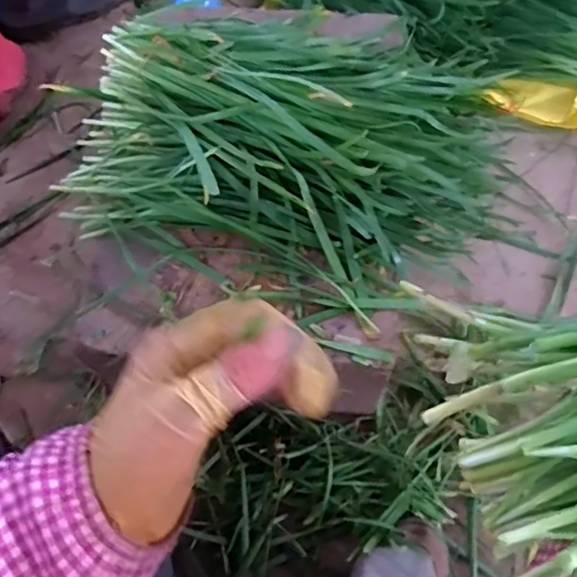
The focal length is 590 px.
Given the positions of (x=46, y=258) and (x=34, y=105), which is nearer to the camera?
(x=46, y=258)

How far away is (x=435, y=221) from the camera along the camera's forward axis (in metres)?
0.55

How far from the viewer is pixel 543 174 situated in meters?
0.82

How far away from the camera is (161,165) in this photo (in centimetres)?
54.7

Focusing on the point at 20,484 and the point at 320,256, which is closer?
the point at 20,484

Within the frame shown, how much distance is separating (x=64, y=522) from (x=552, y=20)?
0.89 meters

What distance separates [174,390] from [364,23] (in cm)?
57.8

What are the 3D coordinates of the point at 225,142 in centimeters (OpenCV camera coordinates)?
(-5.6, -13.0, 51.9)

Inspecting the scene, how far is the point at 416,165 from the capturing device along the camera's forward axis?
1.734 ft

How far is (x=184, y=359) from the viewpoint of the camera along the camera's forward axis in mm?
246

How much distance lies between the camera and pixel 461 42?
2.675 ft

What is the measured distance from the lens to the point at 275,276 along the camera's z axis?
0.55 meters

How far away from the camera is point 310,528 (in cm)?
64.8

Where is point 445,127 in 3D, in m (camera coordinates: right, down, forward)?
(0.151, -0.154, 0.551)

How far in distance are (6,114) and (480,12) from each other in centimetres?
73.2

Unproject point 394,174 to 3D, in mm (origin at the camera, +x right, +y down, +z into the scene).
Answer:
(96, -103, 525)

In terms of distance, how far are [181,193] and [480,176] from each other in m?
0.29

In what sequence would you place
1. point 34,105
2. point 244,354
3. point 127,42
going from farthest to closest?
1. point 34,105
2. point 127,42
3. point 244,354

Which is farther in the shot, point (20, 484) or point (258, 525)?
point (258, 525)

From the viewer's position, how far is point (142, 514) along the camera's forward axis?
24.1 centimetres

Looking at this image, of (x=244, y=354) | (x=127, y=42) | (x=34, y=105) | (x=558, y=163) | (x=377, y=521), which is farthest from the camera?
(x=34, y=105)

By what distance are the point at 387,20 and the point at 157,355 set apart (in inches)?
22.62

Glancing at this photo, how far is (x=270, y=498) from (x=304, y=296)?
0.25m
